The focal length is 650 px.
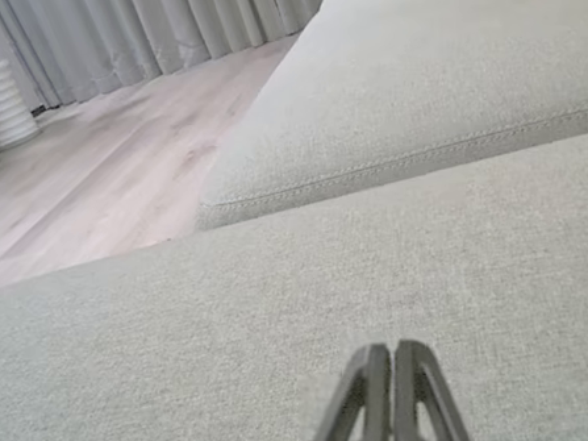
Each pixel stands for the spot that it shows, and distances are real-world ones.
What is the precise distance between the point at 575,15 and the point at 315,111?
299mm

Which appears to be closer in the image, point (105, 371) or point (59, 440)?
point (59, 440)

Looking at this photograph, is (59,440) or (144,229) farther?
(144,229)

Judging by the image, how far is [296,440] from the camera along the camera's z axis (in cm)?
21.8

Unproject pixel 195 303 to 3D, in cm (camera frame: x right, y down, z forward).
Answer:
(-5.0, 4.3, 34.1)

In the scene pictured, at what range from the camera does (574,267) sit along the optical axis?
0.814 ft

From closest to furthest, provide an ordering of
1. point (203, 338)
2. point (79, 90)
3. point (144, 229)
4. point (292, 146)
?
point (203, 338) < point (292, 146) < point (144, 229) < point (79, 90)

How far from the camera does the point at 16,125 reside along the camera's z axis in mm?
3357

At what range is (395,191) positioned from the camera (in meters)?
0.41

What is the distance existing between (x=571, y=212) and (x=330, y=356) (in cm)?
13.3

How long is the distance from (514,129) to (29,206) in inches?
78.80

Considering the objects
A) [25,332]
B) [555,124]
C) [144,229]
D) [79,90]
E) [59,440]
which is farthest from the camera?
[79,90]

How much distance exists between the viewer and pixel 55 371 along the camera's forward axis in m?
0.33

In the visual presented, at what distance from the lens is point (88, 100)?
13.102 ft

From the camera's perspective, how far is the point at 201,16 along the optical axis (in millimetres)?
3756

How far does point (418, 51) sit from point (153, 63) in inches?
132.43

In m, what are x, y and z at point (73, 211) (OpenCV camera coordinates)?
(-0.642, -0.019, 2.039)

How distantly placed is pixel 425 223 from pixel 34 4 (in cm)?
396.7

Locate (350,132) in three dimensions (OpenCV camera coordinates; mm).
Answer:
(54, -82, 628)

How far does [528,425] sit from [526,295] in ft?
0.23

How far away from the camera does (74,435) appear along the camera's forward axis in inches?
10.65

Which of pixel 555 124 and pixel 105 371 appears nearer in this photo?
pixel 105 371

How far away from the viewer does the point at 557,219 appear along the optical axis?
289mm
